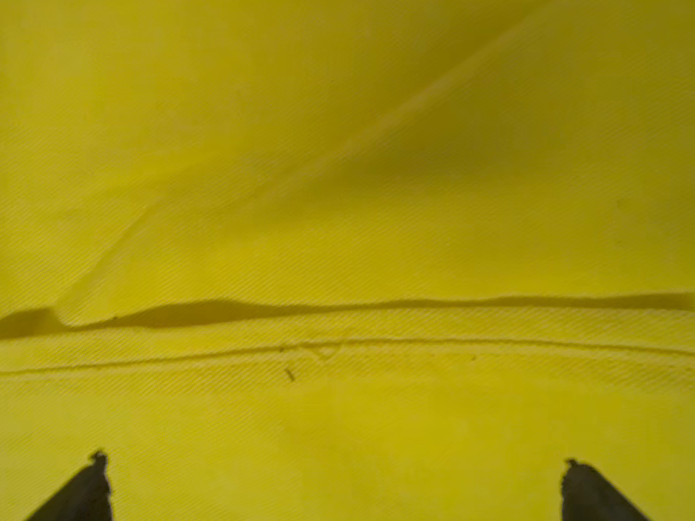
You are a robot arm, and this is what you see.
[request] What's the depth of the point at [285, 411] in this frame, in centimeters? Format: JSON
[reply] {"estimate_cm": 18}
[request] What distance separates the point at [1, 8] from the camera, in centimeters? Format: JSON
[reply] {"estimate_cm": 16}
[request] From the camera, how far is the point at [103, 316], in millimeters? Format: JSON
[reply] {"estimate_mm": 179}
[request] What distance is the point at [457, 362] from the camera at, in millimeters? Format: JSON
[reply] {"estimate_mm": 166}
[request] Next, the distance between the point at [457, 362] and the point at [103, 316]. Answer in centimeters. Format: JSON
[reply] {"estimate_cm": 12}
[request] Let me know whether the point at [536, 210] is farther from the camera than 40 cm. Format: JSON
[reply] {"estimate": false}
